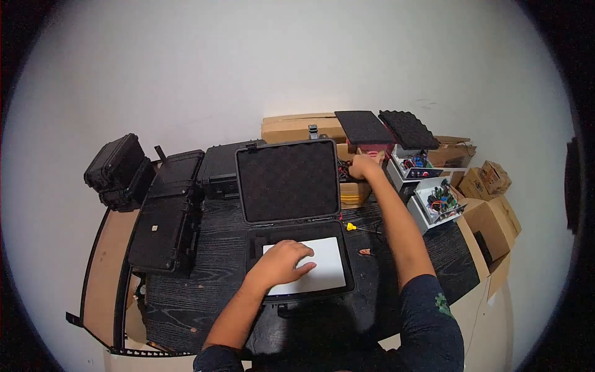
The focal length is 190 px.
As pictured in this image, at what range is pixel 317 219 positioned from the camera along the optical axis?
52.9cm

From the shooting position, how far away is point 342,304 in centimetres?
44.0

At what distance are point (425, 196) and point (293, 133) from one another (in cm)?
67.6

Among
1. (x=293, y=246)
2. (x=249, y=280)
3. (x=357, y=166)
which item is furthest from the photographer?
(x=357, y=166)

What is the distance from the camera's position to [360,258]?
530mm

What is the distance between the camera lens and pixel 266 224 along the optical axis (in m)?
0.528

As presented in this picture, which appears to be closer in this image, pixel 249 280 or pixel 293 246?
pixel 249 280

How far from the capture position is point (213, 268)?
0.522 metres

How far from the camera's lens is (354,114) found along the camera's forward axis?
2.553ft

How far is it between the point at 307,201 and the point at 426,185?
2.327 ft

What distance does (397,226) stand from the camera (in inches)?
14.35

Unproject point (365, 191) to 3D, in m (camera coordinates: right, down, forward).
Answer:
(0.242, 0.019, 0.571)

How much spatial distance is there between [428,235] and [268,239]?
1.804 feet

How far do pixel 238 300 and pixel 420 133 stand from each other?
0.886 metres

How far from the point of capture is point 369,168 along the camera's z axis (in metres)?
0.475

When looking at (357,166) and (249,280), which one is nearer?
(249,280)

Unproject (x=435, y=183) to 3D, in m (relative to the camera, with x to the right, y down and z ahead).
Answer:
(0.777, -0.012, 0.790)

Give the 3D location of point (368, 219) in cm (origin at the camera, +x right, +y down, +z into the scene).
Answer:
(28.2, 12.2, 62.9)

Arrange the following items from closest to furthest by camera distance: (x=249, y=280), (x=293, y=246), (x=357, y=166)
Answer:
(x=249, y=280) → (x=293, y=246) → (x=357, y=166)

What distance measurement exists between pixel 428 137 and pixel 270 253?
777mm

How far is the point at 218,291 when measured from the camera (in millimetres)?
480

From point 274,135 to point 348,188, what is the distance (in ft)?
1.722
